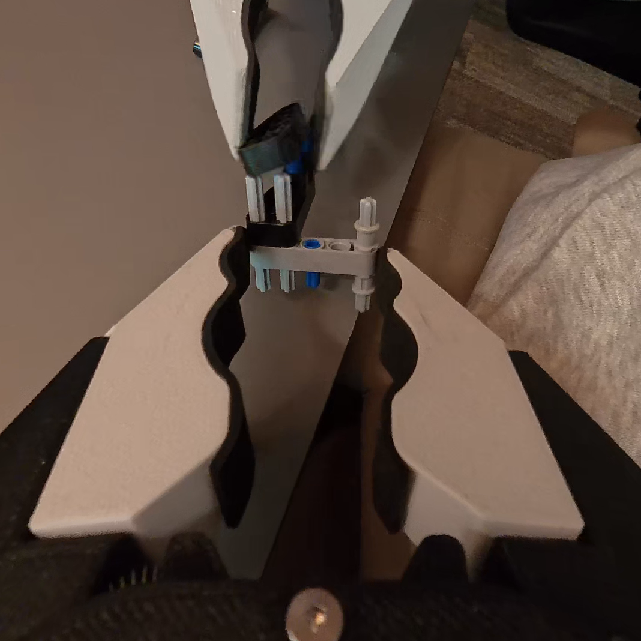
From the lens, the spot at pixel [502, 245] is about 7.3 inches away.
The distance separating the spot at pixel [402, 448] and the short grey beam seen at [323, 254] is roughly 3.1 inches.
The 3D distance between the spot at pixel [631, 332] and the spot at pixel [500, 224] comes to 3.4 inches.
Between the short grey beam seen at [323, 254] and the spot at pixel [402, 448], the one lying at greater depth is the short grey beam seen at [323, 254].
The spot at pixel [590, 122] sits 11.1 inches from the camera.
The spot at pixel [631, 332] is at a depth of 5.5 inches.
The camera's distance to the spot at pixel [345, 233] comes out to 7.3 inches.
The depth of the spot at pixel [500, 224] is 8.4 inches.
